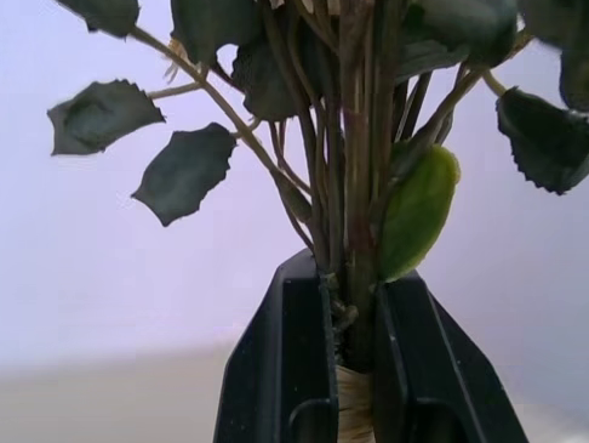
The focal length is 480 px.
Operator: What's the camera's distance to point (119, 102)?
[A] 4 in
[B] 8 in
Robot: A
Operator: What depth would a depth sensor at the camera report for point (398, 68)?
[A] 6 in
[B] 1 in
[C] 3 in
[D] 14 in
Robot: C
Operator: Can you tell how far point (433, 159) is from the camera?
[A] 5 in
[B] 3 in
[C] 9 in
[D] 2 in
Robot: B
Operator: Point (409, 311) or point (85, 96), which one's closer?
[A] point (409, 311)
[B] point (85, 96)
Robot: A
